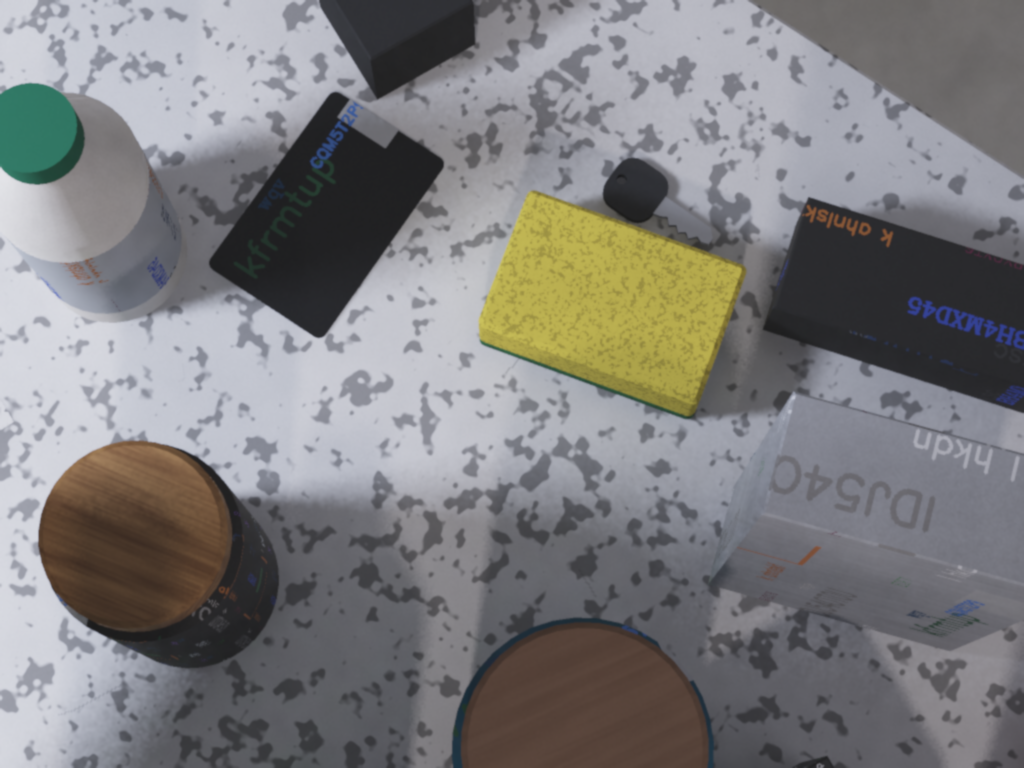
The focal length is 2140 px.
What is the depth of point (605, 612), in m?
0.796
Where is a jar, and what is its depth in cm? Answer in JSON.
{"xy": [158, 554], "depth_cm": 66.5}
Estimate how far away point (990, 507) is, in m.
0.624
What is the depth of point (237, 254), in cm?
82.3
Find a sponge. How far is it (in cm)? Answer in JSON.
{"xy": [610, 304], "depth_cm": 78.7}
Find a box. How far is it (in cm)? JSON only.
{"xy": [878, 525], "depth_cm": 62.3}
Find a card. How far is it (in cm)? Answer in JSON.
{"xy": [326, 214], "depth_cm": 82.7}
